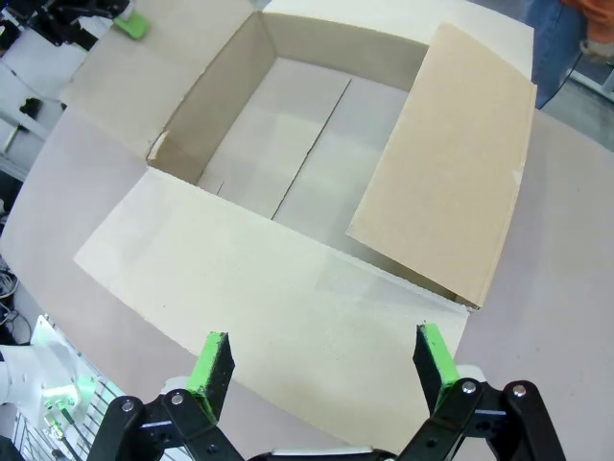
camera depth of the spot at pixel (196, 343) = 0.241 m
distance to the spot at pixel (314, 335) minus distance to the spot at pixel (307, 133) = -0.177 m
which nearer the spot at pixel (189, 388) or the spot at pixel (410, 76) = The spot at pixel (189, 388)
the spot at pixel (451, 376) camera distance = 0.100 m
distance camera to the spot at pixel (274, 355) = 0.237 m
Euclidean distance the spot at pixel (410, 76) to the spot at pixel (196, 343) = 0.372 m
